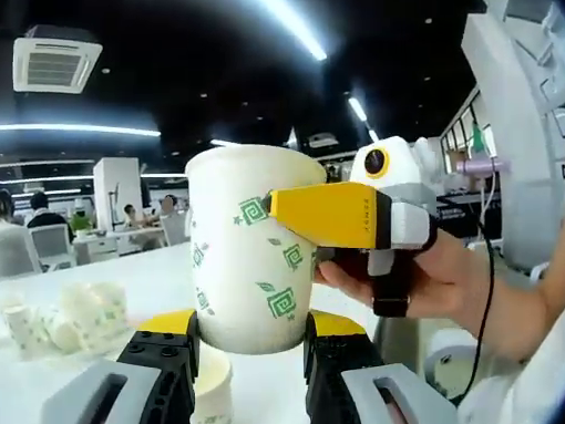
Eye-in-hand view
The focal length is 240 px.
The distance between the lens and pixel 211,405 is 4.5 inches.
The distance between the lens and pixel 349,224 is 3.8 inches.
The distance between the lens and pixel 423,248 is 6.0 inches.
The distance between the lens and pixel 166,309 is 16.1 inches.
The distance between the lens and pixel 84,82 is 60.5 inches.
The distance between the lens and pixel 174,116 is 128.3 inches.
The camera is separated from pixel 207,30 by 67.6 inches.
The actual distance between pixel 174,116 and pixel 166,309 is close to 143.8 inches.
